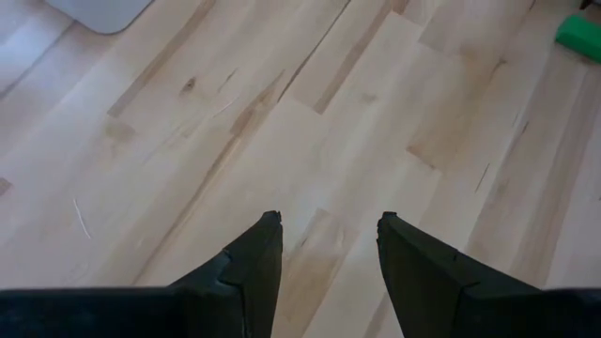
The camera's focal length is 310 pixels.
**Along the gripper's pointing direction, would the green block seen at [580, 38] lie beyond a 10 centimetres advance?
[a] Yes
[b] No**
a

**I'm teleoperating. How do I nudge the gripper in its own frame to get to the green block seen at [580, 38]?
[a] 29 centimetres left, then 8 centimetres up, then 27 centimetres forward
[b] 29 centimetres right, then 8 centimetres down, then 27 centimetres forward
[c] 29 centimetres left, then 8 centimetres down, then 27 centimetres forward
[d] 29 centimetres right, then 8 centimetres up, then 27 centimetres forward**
d

